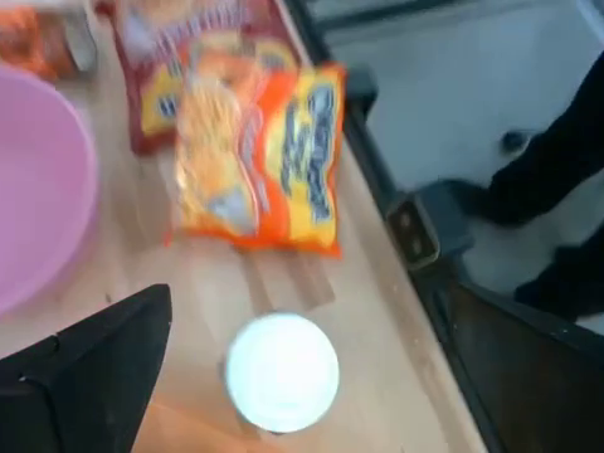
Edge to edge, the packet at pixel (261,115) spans 11.4 cm.
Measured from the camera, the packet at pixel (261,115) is 27.2 cm away.
